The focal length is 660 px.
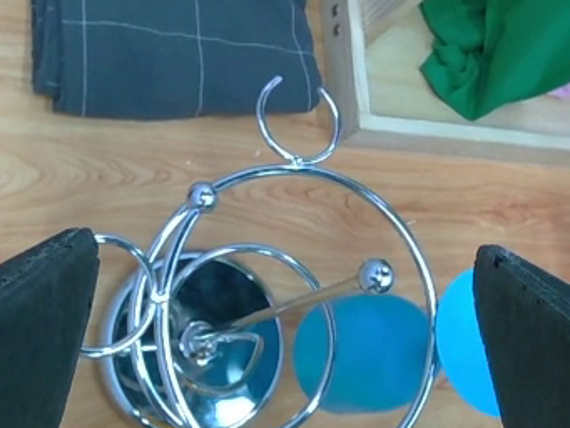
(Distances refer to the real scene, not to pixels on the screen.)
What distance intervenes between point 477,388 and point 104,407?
28.0 cm

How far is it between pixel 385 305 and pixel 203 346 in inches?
5.60

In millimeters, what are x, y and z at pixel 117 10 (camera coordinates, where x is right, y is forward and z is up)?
(-134, 512, 163)

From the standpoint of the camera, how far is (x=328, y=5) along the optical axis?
2.039 feet

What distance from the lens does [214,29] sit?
54.9 cm

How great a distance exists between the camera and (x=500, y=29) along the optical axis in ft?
2.05

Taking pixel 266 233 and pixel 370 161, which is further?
pixel 370 161

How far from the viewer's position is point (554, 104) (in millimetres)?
740

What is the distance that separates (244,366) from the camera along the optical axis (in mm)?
514

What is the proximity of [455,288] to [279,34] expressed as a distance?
1.078 ft

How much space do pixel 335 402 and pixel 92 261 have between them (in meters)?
0.32

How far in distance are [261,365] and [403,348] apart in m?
0.15

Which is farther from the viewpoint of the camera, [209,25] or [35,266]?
[209,25]

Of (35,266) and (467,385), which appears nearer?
(35,266)

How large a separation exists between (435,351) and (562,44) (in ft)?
1.21

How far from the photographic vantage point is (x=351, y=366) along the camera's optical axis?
41.9cm

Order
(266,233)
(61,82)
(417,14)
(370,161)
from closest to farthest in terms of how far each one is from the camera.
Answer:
1. (61,82)
2. (266,233)
3. (370,161)
4. (417,14)

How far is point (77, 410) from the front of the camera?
47.4cm

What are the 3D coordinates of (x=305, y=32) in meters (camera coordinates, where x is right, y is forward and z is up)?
(0.019, 0.602, 0.170)

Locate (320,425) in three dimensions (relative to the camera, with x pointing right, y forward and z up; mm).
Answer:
(29, 544, -172)

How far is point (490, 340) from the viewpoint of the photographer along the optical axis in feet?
0.45

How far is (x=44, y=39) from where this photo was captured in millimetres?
497

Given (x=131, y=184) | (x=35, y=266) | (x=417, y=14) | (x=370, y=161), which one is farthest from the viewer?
(x=417, y=14)
